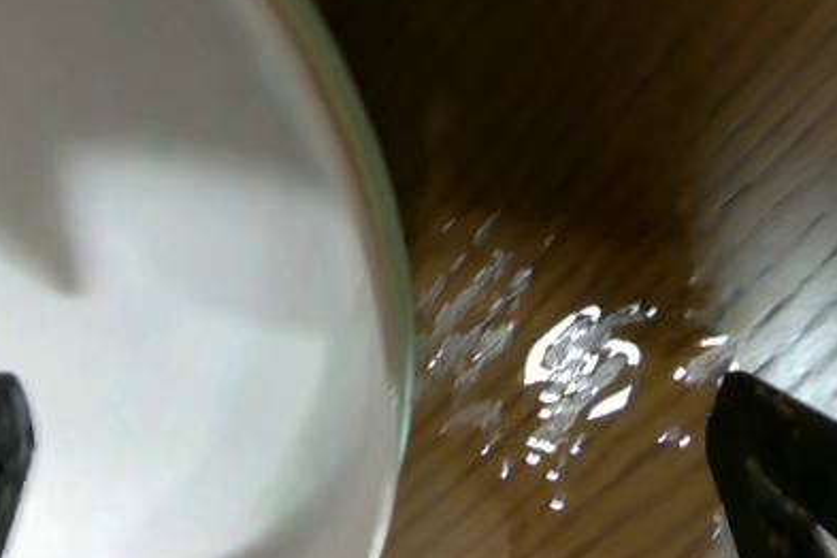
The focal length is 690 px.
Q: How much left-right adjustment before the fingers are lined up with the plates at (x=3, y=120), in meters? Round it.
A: Left by 0.06 m.
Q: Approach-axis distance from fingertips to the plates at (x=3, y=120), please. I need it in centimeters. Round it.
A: Around 4 cm.
